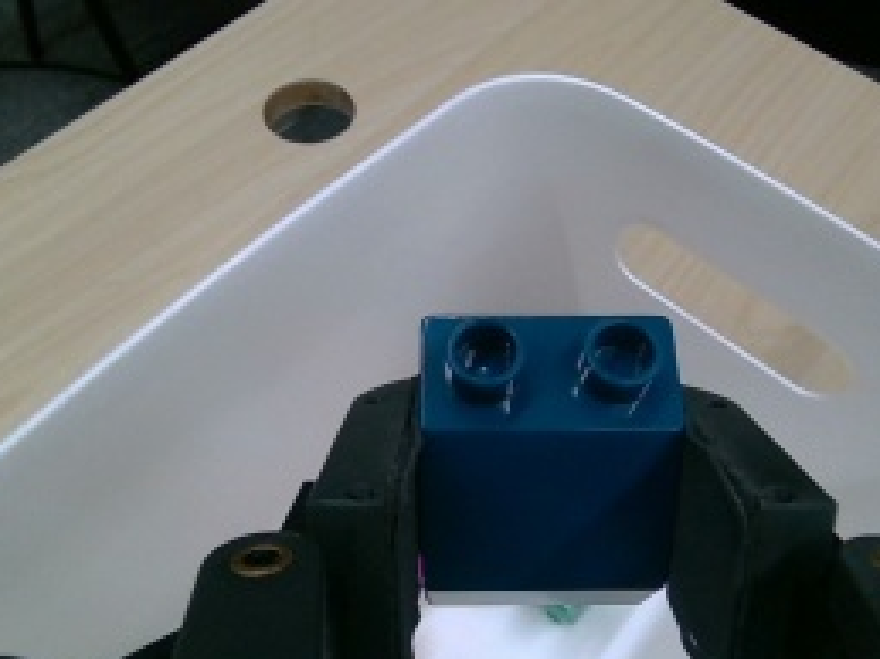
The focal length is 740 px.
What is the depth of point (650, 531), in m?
0.10
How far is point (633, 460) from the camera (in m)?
0.09
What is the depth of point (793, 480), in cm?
7.7
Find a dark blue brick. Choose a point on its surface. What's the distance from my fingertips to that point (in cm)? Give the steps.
Where the fingertips would meet: pixel (541, 456), depth ≈ 11.4 cm
Dark blue brick: pixel (548, 460), depth ≈ 9.1 cm
Ahead = object depth − fingertip depth = 9.1 − 11.4 = -2.3 cm
Right of the fingertips ≈ -0.1 cm
Down from the fingertips ≈ -0.1 cm
Total distance = √(ahead² + right² + down²) = √((-2.3)² + (-0.1)² + (-0.1)²) = 2.3 cm
